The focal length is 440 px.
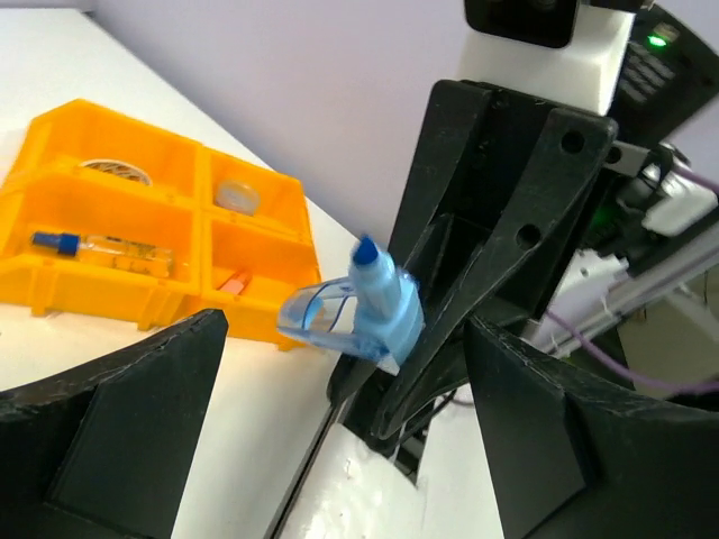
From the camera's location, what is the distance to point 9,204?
402mm

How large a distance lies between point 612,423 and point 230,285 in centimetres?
49.4

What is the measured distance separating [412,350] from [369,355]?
0.022 metres

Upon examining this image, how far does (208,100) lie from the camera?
78.1cm

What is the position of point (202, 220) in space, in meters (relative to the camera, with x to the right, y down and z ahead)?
(-0.169, -0.057, 0.475)

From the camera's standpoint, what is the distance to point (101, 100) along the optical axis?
0.620 m

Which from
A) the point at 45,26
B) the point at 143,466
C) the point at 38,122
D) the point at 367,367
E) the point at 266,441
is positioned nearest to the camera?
the point at 143,466

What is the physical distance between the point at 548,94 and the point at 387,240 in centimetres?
65.2

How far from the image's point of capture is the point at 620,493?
6.2 centimetres

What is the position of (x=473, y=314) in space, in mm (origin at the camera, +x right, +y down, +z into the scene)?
(39, 14, 149)

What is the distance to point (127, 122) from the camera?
507mm

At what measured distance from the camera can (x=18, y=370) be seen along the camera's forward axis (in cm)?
36.1

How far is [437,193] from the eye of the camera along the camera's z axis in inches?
6.44

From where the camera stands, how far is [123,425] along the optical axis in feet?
0.289

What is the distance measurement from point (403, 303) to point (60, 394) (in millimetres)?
80

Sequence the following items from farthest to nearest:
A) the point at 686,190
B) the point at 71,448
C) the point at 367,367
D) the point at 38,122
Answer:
the point at 38,122
the point at 686,190
the point at 367,367
the point at 71,448

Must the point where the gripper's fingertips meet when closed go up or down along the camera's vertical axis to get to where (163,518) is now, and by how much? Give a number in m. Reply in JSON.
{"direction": "down", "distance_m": 0.043}

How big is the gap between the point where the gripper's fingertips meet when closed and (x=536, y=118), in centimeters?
10.1

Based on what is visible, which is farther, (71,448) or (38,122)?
(38,122)

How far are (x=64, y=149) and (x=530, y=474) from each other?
1.911 ft

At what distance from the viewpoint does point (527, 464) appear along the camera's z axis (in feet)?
0.303

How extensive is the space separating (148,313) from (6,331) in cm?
11.2

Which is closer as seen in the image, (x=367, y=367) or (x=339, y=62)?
(x=367, y=367)

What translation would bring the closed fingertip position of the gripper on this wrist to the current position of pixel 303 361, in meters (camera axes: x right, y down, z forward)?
(-0.062, 0.090, 0.391)

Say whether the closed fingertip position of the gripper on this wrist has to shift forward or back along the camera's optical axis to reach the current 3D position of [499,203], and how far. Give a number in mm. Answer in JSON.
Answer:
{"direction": "forward", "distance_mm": 21}

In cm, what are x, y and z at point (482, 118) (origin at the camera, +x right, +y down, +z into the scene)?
(4.5, -5.7, 16.2)

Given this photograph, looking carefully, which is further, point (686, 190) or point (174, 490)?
point (686, 190)
